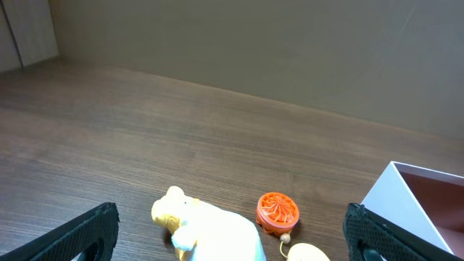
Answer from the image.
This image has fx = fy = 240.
[request] What is the vector from the point where the gripper's fingertips close together to the white toy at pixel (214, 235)? Camera axes: x right, y down, z forward. Unit: centimetres.
[reply] (-1.4, 5.4, 10.1)
[request] Find x, y, z, in centimetres, such that the orange disc is at the fingertip point plus (x, y, z) along the camera axes x right, y down, z forward.
[reply] (5.6, 6.5, 18.9)
